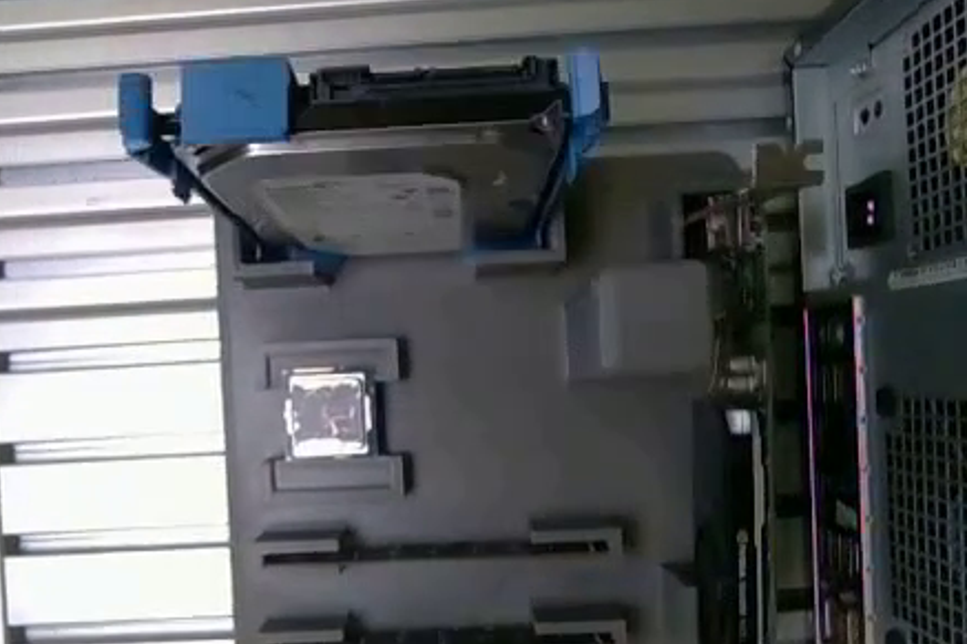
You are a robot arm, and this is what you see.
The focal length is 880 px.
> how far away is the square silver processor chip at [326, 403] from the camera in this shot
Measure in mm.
Estimated at 346 millimetres.
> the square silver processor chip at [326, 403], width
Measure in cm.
Probably around 3.5 centimetres.
